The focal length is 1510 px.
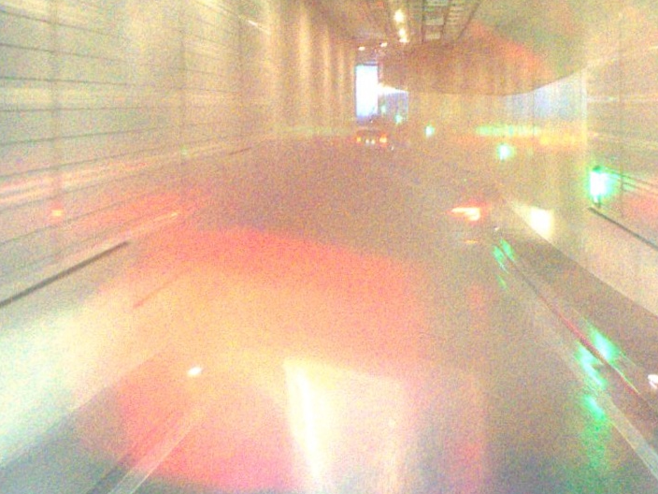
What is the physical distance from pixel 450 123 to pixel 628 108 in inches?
175

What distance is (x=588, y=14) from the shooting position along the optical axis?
2311cm

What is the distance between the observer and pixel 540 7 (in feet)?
106

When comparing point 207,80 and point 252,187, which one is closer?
point 207,80

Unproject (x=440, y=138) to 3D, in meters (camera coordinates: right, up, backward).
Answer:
(1.70, 1.57, -22.90)

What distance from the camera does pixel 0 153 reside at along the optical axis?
7.95 metres

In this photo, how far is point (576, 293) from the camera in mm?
19701

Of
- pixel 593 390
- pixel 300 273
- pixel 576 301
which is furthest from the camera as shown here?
pixel 300 273

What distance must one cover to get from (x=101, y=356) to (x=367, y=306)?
1268 centimetres

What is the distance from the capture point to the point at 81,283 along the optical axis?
1002 cm

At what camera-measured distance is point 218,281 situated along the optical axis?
54.3ft

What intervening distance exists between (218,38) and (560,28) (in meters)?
12.5

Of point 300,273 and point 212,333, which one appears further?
point 300,273

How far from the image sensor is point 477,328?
22.8 m

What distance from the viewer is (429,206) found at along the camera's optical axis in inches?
901

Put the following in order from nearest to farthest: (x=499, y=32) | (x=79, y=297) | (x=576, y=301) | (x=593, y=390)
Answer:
(x=79, y=297)
(x=593, y=390)
(x=576, y=301)
(x=499, y=32)

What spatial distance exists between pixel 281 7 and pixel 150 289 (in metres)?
12.9

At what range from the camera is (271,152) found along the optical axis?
885 inches

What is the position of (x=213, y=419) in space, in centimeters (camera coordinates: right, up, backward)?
(-74, -107, -1000)

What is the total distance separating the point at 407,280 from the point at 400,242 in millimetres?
563

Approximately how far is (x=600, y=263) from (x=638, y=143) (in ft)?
15.0

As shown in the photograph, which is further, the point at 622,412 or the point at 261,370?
the point at 261,370

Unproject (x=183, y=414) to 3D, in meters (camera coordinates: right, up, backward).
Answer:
(-0.95, -1.05, -10.08)
